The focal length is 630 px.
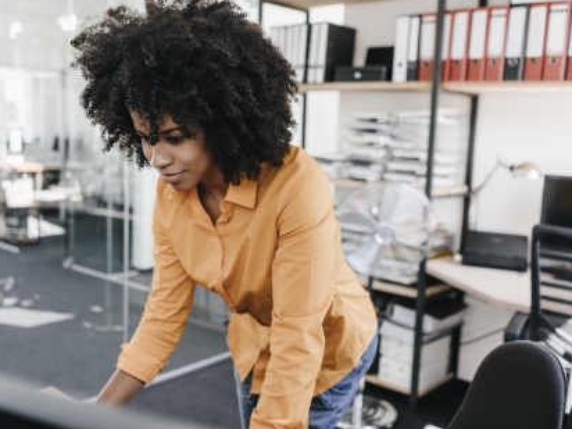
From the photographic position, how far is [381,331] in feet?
9.44

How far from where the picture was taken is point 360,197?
101 inches

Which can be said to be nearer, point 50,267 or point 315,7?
point 50,267

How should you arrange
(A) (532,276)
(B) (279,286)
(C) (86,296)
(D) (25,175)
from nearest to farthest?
(B) (279,286)
(A) (532,276)
(D) (25,175)
(C) (86,296)

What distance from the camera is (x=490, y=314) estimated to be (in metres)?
2.99

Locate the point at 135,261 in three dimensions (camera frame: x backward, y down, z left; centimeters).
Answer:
(-328, 25, 79)

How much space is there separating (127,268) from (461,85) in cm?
185

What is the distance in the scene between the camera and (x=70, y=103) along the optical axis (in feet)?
9.80

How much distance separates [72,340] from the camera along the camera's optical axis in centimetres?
301

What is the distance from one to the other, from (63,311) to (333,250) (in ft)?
6.99

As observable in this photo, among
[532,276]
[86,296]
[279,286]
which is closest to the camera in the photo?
[279,286]

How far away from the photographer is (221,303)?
368 centimetres

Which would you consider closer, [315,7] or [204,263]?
[204,263]

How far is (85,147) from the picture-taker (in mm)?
3225

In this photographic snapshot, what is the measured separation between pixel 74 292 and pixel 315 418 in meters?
1.99

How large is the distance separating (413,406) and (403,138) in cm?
120

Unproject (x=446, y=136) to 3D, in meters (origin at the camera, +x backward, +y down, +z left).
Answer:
(-2.80, -0.35, -0.71)

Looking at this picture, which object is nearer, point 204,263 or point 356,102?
point 204,263

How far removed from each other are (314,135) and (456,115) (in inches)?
58.3

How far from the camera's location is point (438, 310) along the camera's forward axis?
9.43 feet

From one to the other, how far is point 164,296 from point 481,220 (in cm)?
200

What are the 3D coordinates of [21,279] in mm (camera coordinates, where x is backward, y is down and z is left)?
(-2662, 280, 1137)

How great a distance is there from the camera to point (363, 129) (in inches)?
115
